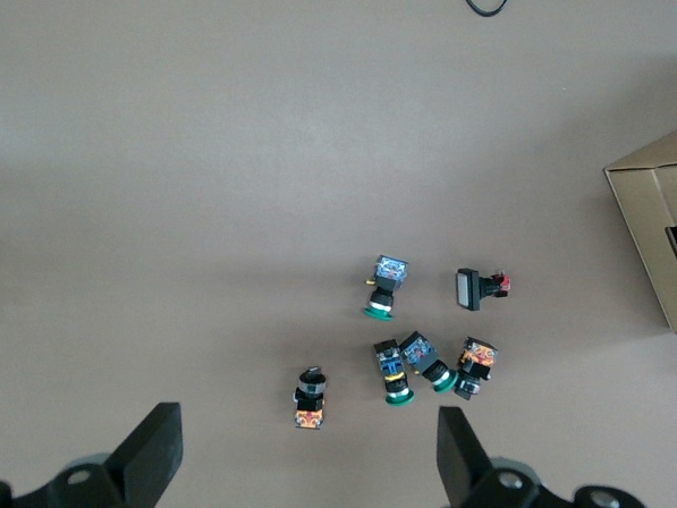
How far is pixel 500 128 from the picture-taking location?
21.71 inches

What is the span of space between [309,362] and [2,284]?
0.410 meters

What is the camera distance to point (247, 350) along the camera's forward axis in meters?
0.582

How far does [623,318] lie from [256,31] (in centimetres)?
60.4

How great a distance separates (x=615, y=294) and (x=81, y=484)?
2.106 ft

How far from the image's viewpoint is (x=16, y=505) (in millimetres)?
104

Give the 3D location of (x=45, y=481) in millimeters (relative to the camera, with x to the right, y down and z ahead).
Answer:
(-400, 311, 598)

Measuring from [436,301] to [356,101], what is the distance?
27.5 centimetres

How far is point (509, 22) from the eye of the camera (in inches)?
21.11

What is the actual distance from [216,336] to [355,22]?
0.435m

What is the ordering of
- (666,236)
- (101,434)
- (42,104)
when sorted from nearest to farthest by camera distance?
(666,236)
(42,104)
(101,434)

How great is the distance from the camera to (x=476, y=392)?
561 mm

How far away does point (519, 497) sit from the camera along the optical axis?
0.321ft

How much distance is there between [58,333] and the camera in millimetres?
576

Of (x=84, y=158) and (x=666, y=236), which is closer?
(x=666, y=236)

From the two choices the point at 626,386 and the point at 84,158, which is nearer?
the point at 84,158

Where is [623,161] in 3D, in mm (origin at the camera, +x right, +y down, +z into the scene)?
(358, -116, 544)

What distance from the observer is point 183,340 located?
57.9cm

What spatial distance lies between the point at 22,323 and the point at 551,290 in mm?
699

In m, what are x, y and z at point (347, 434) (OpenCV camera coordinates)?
(0.012, 0.248, 0.598)

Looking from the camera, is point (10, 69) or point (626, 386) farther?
point (626, 386)

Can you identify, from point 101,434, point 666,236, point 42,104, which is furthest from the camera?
point 101,434

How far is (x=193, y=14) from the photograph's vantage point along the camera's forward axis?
1.747 feet
